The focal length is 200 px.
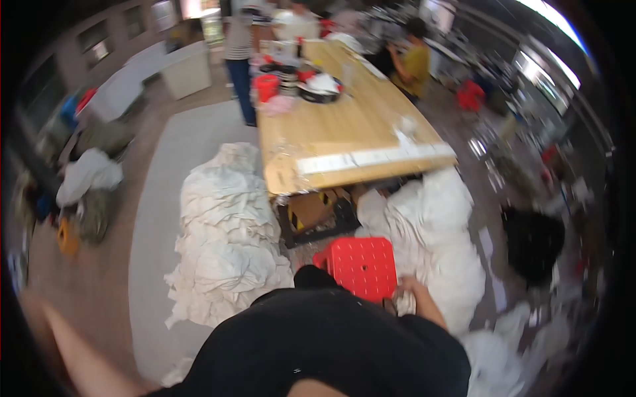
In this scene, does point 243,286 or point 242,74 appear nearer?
point 243,286

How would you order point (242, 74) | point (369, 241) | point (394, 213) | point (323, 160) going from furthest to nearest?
point (242, 74) → point (394, 213) → point (369, 241) → point (323, 160)

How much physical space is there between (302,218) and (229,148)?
829mm

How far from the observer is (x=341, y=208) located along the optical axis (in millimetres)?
1379

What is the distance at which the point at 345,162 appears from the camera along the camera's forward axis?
799mm

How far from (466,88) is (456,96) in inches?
9.93

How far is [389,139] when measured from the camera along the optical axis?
2.881 ft

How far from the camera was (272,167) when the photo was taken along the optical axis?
2.570ft

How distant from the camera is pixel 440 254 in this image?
2.943 feet

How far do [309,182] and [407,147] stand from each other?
1.667 feet

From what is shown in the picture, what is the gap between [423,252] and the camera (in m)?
0.970

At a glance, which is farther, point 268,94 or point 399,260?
point 399,260

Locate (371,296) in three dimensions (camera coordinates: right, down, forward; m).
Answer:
(0.265, 0.430, 0.789)

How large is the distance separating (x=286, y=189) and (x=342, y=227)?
729 millimetres

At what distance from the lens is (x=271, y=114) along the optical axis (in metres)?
0.917

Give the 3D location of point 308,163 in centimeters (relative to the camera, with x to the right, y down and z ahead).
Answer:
(-0.8, -13.5, 79.1)

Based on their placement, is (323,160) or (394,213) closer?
(323,160)

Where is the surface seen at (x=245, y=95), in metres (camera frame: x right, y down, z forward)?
(-0.578, -0.922, 1.582)

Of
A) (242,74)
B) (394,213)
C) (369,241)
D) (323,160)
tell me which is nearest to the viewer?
(323,160)

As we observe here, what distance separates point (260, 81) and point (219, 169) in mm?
554

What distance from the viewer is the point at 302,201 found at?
4.185ft

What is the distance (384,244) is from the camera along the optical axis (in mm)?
887

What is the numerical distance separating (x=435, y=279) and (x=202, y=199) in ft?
4.222
